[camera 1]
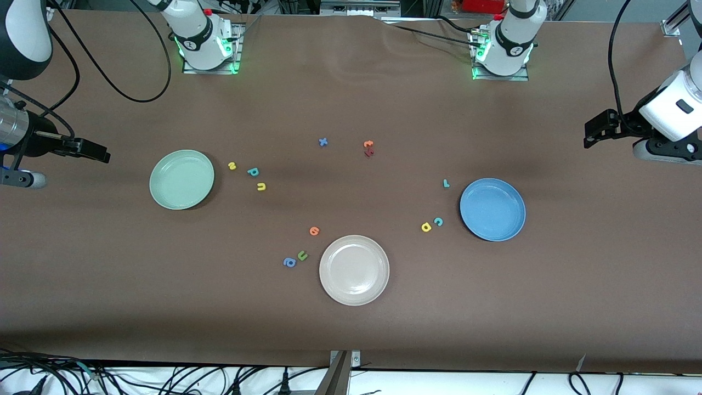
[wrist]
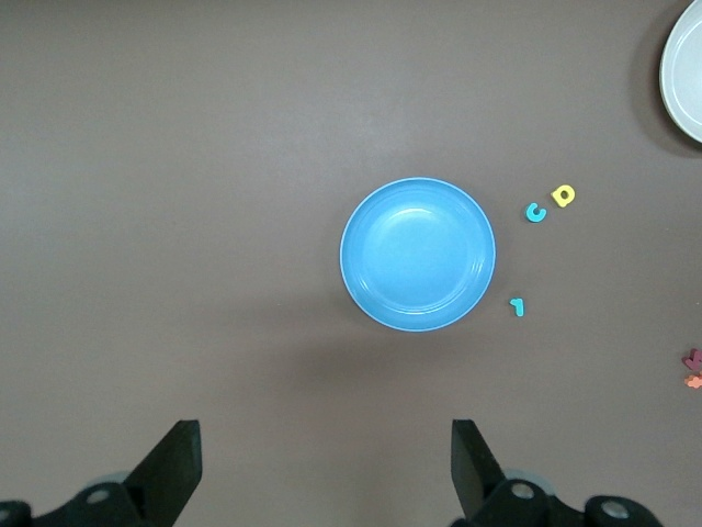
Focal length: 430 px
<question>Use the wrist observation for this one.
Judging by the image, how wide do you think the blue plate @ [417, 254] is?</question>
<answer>Roughly 7.8 inches</answer>
